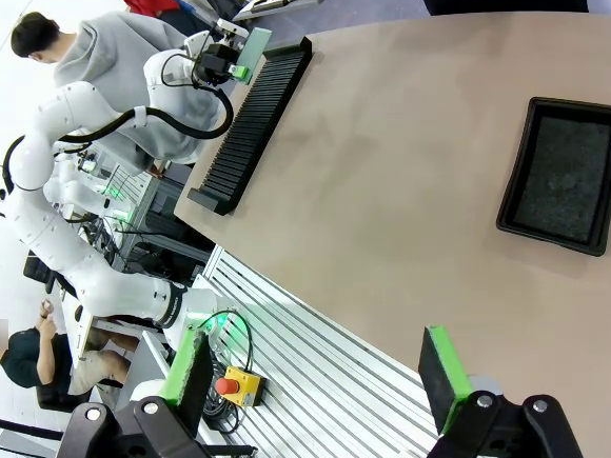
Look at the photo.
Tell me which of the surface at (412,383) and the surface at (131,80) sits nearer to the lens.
the surface at (412,383)

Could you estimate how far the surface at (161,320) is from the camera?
approx. 93.8 cm

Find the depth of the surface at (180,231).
approx. 239.8 cm

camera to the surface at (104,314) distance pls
approx. 79.0 cm

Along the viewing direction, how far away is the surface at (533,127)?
approx. 41.5 cm

